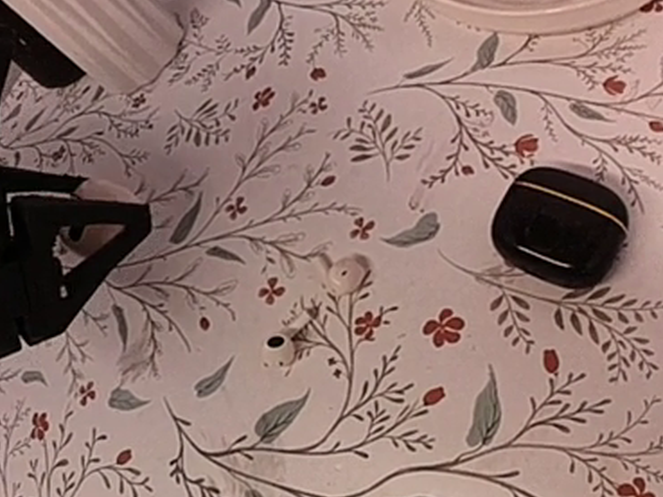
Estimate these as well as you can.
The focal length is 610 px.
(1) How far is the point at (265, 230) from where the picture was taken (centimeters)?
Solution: about 32.4 cm
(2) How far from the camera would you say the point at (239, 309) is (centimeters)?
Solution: about 30.8 cm
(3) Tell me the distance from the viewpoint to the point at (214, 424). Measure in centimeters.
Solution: about 28.3 cm
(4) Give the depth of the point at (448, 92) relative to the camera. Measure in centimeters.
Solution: about 30.8 cm
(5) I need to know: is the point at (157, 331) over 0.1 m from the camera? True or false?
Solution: true
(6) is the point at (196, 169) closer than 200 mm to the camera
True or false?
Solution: false
